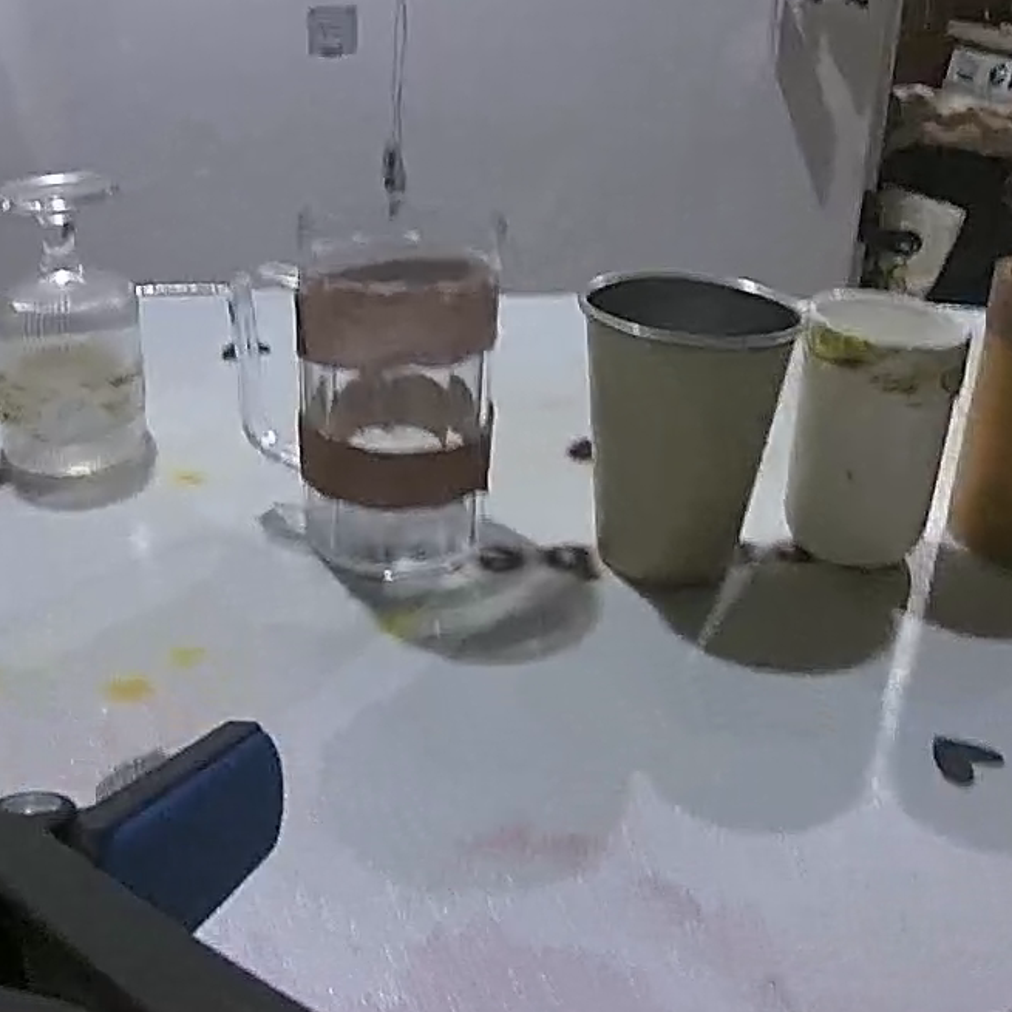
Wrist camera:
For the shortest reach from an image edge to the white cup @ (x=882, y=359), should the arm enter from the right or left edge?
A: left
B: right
B
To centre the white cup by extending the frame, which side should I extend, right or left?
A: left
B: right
B
